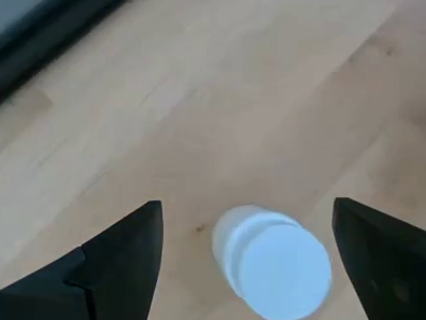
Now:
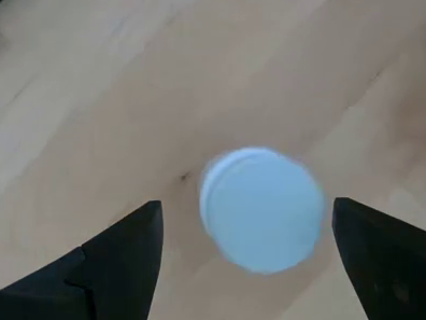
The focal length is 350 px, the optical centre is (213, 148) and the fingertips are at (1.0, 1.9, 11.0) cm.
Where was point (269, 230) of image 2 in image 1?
[287, 285]
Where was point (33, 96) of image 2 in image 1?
[68, 152]
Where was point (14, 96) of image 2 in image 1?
[51, 152]
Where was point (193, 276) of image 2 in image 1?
[205, 318]
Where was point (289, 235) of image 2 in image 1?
[303, 290]
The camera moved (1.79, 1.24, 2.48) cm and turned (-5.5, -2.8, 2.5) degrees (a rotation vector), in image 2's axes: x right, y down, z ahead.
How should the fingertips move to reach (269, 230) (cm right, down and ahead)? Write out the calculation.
Match in image 1: (287, 285)
Lens distortion: small
Corrected for the turn = (287, 285) rotated by (5.5, 2.8, -2.5) degrees = (308, 245)
Shift in x = 308 - 269 = 39 px
Pixels from centre = 308 - 213 = 95 px
Depth = (focal length × move right - pixels from centre × move ahead) / shift = (350 × 1.79 - 95 × 2.48) / 39 = (626.5 - 235.6) / 39 = 390.9 / 39 = 10.0 cm
Right of the camera = (x - centre x) × depth / focal length = (269 - 213) × 10.0 / 350 = 1.6 cm
Down from the camera = (y - centre y) × depth / focal length = (230 - 148) × 10.0 / 350 = 2.3 cm
From the fingertips = (right, down, depth) - fingertips = (1.6, 2.3, 10.0) - (1.0, 1.9, 11.0) = (0.6, 0.4, -1.0) cm
Between the fingers? yes
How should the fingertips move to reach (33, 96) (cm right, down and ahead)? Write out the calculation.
Match in image 1: (68, 152)
Lens distortion: small
Corrected for the turn = (68, 152) rotated by (5.5, 2.8, -2.5) degrees = (87, 124)
Shift in x = 87 - 33 = 54 px
Pixels from centre = 87 - 213 = -126 px
Depth = (focal length × move right - pixels from centre × move ahead) / shift = (350 × 1.79 - (-126) × 2.48) / 54 = (626.5 - (-312.48)) / 54 = 938.98 / 54 = 17.4 cm
Right of the camera = (x - centre x) × depth / focal length = (33 - 213) × 17.4 / 350 = -8.9 cm
Down from the camera = (y - centre y) × depth / focal length = (96 - 148) × 17.4 / 350 = -2.6 cm
From the fingertips = (right, down, depth) - fingertips = (-8.9, -2.6, 17.4) - (1.0, 1.9, 11.0) = (-9.9, -4.5, 6.4) cm
Between the fingers? no
